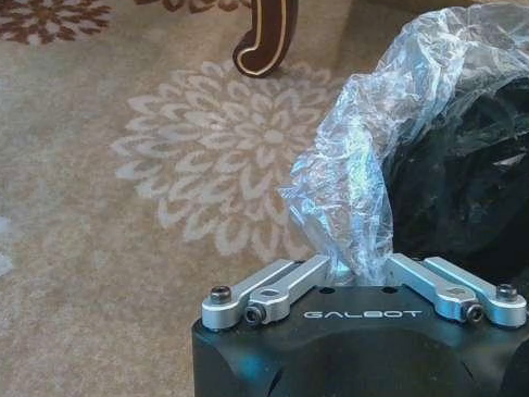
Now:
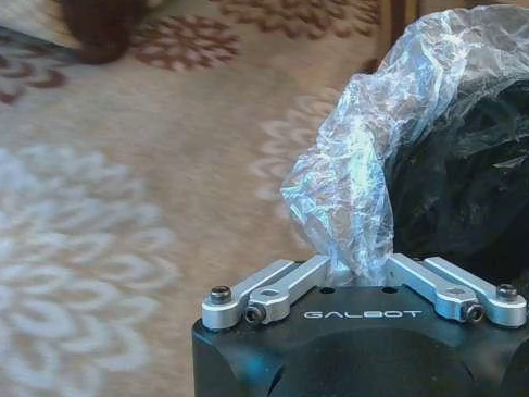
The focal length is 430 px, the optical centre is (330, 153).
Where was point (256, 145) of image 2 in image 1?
[121, 122]
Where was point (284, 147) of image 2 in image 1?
[153, 123]
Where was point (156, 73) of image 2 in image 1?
[5, 46]
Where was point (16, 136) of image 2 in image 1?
out of view
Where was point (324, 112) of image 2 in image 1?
[201, 86]
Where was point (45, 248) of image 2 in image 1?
out of view
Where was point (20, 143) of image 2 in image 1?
out of view
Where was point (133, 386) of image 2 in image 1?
out of view
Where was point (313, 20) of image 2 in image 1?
out of view
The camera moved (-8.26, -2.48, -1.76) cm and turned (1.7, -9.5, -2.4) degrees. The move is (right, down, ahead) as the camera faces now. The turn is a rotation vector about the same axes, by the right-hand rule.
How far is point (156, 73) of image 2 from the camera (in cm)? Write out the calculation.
Match in image 1: (5, 46)
Lens distortion: too large to triangulate
Estimated depth ≈ 80.2 cm
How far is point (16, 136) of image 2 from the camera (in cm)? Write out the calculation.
Match in image 1: out of view, so can't triangulate
Estimated depth ≈ 64.6 cm
